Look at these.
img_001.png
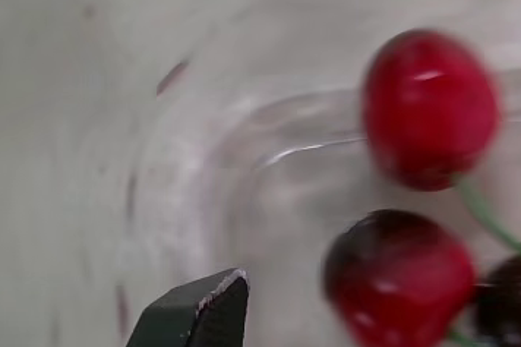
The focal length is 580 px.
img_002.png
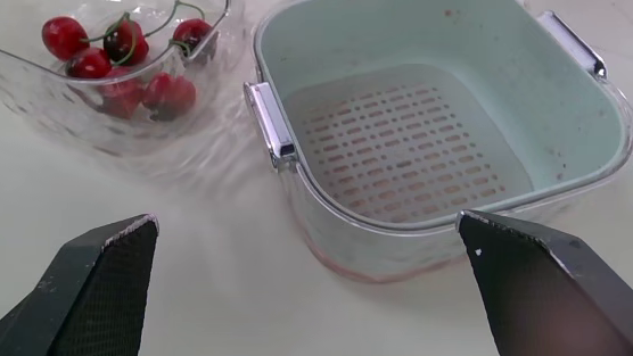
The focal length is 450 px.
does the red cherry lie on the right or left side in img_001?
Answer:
Right.
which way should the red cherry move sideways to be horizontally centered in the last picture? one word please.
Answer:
Right.
